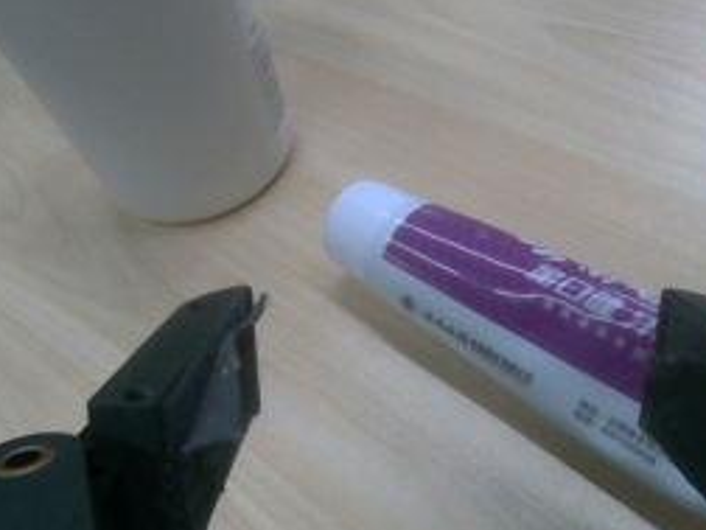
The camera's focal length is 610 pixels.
What's the depth of the spot at pixel (x=491, y=197) in this frame (inches)? Leave out the unit.
7.8
Measure the spot at pixel (x=670, y=180) to the spot at pixel (x=399, y=178), straight line. Use inches. Leave out the unit.
3.5
The spot at pixel (x=670, y=180) — depth (inches)? Leave out the unit.
7.4
What depth does the camera see the spot at pixel (x=113, y=402) at (inches)? Leave out the unit.
2.7
Give me the difference in range between the spot at pixel (x=77, y=374) and the spot at pixel (x=640, y=497), the first being farther. Use inches. Leave out the unit.
2.0
Between the spot at pixel (x=77, y=374) and the spot at pixel (x=491, y=197), what's the distance (inches)? Leave out the unit.
5.5
What distance is the spot at pixel (x=245, y=256) from the camera at (inches)? Leave out the unit.
8.0
Distance of the spot at pixel (x=399, y=178) from the lens (inches)? Leave out the unit.
8.3
